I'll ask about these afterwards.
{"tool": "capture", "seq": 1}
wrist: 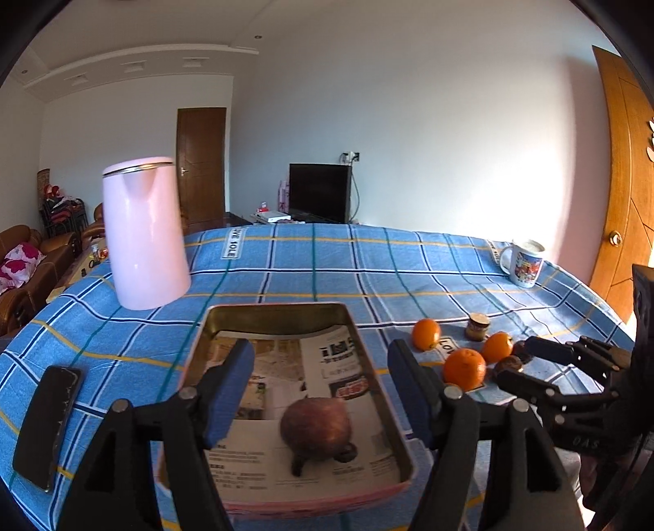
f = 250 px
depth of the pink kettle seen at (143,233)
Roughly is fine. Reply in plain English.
Around 274 mm.
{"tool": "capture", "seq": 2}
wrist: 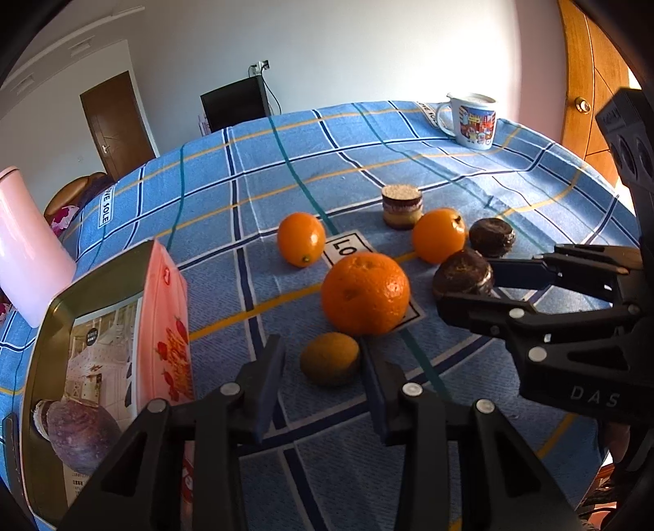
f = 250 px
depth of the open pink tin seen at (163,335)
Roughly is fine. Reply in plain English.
It's roughly 112 mm from the lens.
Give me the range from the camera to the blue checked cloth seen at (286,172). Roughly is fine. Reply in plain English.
The blue checked cloth seen at (286,172) sits about 300 mm away.
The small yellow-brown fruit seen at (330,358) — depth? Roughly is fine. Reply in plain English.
102 mm or so.
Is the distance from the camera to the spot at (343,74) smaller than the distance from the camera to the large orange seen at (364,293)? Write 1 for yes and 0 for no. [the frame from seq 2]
0
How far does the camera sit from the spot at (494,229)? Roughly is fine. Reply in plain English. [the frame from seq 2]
It's about 148 mm away.
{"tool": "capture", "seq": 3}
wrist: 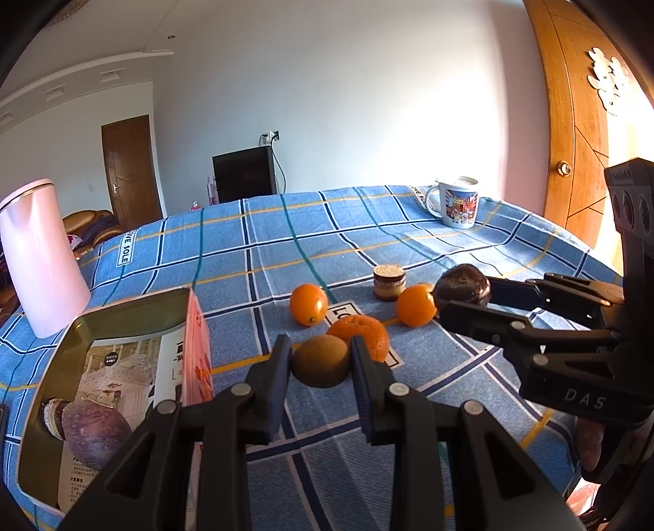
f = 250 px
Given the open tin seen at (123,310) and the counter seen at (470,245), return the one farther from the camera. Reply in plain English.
It's the counter.
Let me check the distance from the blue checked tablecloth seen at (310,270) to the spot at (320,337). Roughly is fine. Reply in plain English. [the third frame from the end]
Roughly 182 mm.
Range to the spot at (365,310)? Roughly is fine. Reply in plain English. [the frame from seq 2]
It's 113 mm away.
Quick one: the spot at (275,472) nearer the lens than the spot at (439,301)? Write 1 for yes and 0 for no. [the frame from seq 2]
1
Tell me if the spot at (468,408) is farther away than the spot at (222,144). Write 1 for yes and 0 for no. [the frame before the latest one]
0
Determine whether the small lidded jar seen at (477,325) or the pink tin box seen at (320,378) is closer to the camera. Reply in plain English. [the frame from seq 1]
The pink tin box is nearer.
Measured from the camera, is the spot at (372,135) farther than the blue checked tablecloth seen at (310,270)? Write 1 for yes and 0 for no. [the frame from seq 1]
1
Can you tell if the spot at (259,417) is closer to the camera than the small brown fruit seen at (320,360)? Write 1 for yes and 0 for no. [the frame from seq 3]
1
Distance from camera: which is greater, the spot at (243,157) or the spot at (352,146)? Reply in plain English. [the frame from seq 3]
Farther: the spot at (243,157)
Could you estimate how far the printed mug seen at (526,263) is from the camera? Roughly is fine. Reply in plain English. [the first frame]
Close to 418 mm.
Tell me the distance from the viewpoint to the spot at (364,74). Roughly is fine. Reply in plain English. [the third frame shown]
Maybe 1004 mm.
